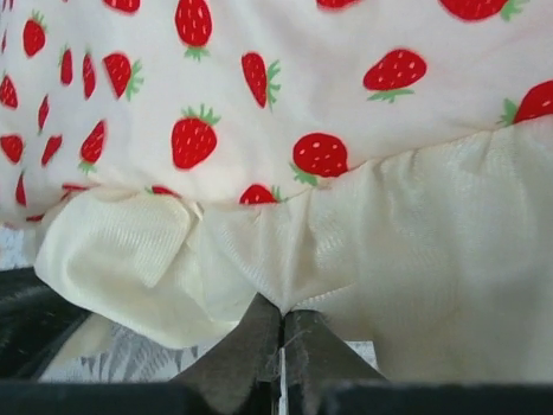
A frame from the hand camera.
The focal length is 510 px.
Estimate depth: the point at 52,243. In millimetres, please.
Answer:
~190 mm
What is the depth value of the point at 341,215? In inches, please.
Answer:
~5.6 in
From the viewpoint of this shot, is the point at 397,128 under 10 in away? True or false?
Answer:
true
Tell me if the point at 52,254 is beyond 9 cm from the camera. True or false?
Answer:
true
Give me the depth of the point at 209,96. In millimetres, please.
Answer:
~163 mm
